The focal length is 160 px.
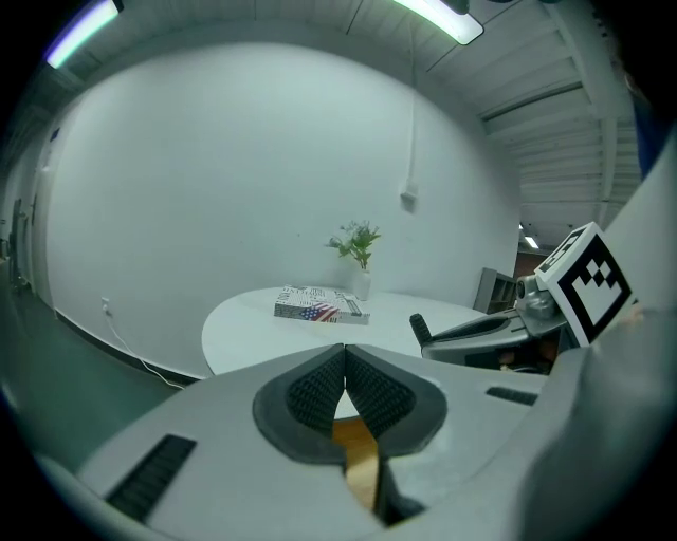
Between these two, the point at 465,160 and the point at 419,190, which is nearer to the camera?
the point at 419,190

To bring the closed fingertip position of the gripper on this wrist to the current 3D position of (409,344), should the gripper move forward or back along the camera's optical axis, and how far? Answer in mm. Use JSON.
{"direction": "forward", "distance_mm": 245}

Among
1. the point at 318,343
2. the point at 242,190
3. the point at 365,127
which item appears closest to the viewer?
the point at 318,343

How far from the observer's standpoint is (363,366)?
3.32 inches

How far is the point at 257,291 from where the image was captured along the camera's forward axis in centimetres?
51.8

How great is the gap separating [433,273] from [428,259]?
10.4 cm

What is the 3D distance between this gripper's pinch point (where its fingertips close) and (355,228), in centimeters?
52.2

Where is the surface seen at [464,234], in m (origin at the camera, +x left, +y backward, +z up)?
(-0.930, -1.005, 0.256)

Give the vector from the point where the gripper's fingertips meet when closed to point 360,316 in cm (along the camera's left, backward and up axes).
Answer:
(-4.6, -31.1, -7.8)

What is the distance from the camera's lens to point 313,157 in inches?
25.50

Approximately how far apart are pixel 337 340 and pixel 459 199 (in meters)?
1.249

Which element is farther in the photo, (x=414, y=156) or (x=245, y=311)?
(x=414, y=156)

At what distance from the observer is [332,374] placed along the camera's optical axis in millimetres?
87

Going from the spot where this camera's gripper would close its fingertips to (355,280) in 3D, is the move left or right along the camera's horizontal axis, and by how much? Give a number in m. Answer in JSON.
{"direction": "right", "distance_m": 0.056}

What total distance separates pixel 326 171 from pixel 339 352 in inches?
30.35

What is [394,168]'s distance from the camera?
766 mm

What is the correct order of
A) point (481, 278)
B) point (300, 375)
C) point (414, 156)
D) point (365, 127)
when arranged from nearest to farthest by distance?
point (300, 375)
point (365, 127)
point (414, 156)
point (481, 278)

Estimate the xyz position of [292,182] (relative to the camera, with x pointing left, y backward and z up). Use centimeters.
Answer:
(21.2, -64.3, 38.2)

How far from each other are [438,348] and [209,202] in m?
0.868

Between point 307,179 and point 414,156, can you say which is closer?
point 307,179

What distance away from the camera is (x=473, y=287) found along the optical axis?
114.2 centimetres

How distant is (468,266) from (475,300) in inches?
15.00

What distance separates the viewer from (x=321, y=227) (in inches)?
27.99

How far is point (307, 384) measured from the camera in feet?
0.212

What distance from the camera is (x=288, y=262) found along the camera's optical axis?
2.280 ft

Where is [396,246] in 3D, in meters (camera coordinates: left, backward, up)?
(-0.305, -0.842, 0.118)

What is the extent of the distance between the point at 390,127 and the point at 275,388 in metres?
1.137
